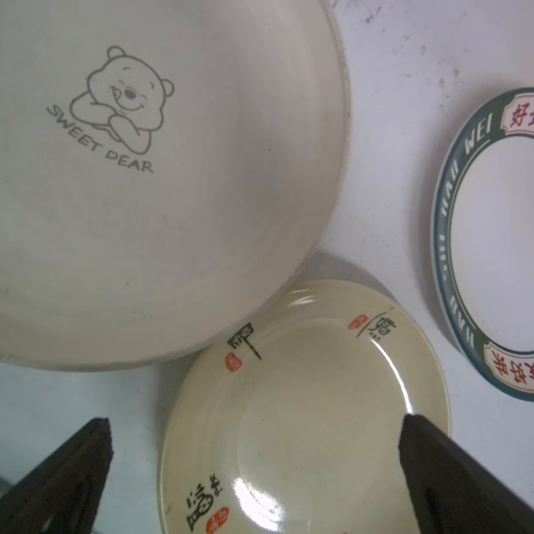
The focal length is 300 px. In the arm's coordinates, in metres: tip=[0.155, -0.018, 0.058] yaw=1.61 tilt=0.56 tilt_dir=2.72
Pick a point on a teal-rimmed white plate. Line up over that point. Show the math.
Teal-rimmed white plate: pixel (520, 240)
Spot straight below the gripper: (227, 384)
Gap right in the picture ≈ 0.203 m
Gap up in the picture ≈ 0.068 m
Picture right, in the arm's axes = (cos(yaw), sin(yaw)) = (cos(1.61), sin(1.61)) = (-0.039, 0.999)
Picture up, in the arm's axes = (-sin(yaw), cos(yaw)) = (-0.999, -0.039)
Move = gap right · picture right + gap up · picture up = 0.203 · (-0.039, 0.999) + 0.068 · (-0.999, -0.039) = (-0.076, 0.200) m
New position = tip + move = (0.155, -0.018) + (-0.076, 0.200) = (0.079, 0.182) m
Length of the move = √((-0.076)² + 0.200²) = 0.214 m
Lined up before the move (within 0.02 m)? 0.214 ≥ 0.02, so no
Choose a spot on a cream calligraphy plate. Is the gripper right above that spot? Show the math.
Cream calligraphy plate: pixel (298, 406)
Spot straight below the gripper: (227, 384)
Gap right in the picture ≈ 0.037 m
Gap up in the picture ≈ -0.016 m
Picture right, in the arm's axes = (cos(yaw), sin(yaw)) = (cos(1.61), sin(1.61)) = (-0.039, 0.999)
Picture up, in the arm's axes = (-sin(yaw), cos(yaw)) = (-0.999, -0.039)
Move = gap right · picture right + gap up · picture up = 0.037 · (-0.039, 0.999) + (-0.016) · (-0.999, -0.039) = (0.015, 0.038) m
New position = tip + move = (0.155, -0.018) + (0.015, 0.038) = (0.170, 0.020) m
Length of the move = √(0.015² + 0.038²) = 0.041 m
Lined up (within 0.02 m)? 0.041 ≥ 0.02, so no
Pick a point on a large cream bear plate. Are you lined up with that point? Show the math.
Large cream bear plate: pixel (68, 185)
Spot straight below the gripper: (227, 384)
Gap right in the picture ≈ -0.068 m
Gap up in the picture ≈ 0.083 m
Picture right, in the arm's axes = (cos(yaw), sin(yaw)) = (cos(1.61), sin(1.61)) = (-0.039, 0.999)
Picture up, in the arm's axes = (-sin(yaw), cos(yaw)) = (-0.999, -0.039)
Move = gap right · picture right + gap up · picture up = -0.068 · (-0.039, 0.999) + 0.083 · (-0.999, -0.039) = (-0.080, -0.071) m
New position = tip + move = (0.155, -0.018) + (-0.080, -0.071) = (0.075, -0.089) m
Length of the move = √((-0.080)² + (-0.071)²) = 0.107 m
Lined up (within 0.02 m)? 0.107 ≥ 0.02, so no
